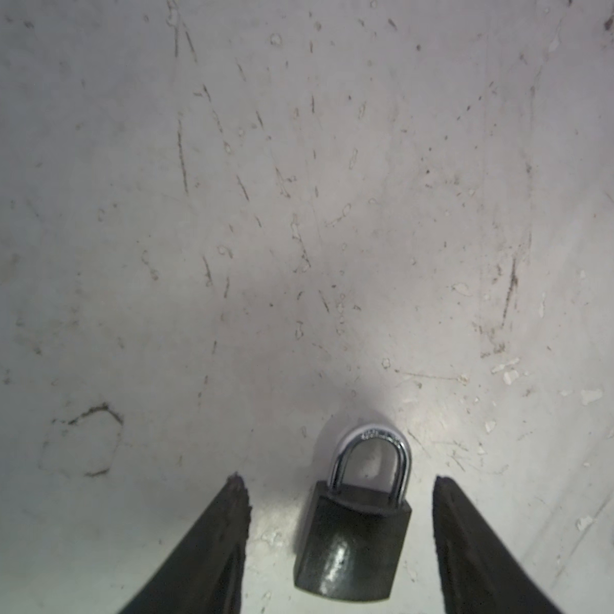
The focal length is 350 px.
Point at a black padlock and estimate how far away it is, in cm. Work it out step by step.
Pixel: (348, 557)
Endpoints: (312, 500), (407, 525)
Size in the image = sqrt((407 - 312)^2 + (525 - 500)^2) = 98 px
Real size: about 3.1 cm
Distance = focal length * real size / size in the image = 350 * 3.1 / 98 = 11.1 cm
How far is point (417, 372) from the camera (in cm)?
12.0
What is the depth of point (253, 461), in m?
0.112
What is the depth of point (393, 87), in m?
0.115
